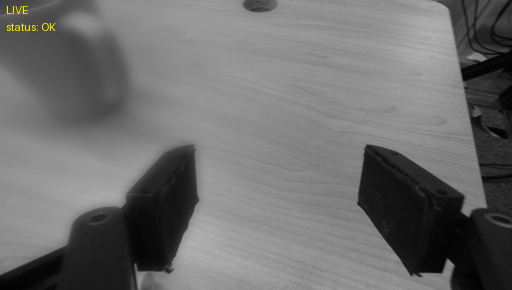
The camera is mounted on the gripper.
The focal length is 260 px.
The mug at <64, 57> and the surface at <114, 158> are 81 mm apart.
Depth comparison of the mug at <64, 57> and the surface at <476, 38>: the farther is the surface at <476, 38>.
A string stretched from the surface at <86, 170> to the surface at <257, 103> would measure 155 mm.
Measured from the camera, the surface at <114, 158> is 214 mm away.
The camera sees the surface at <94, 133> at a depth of 231 mm.
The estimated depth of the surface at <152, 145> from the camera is 222 mm.
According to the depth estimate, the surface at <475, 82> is 1307 mm from the camera.
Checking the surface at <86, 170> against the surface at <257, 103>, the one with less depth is the surface at <86, 170>.
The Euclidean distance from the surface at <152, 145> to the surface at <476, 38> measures 1672 mm.
